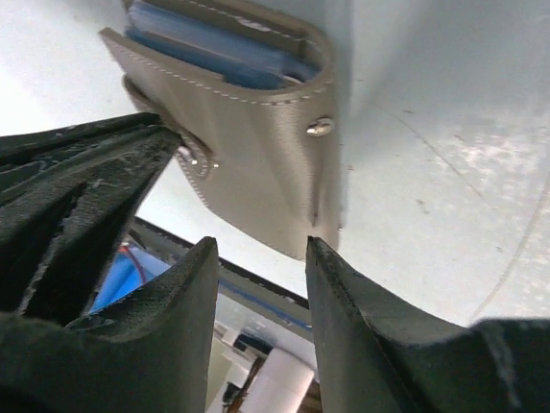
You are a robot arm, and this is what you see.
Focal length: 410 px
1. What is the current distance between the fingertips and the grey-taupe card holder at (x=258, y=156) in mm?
Distance is 39mm.
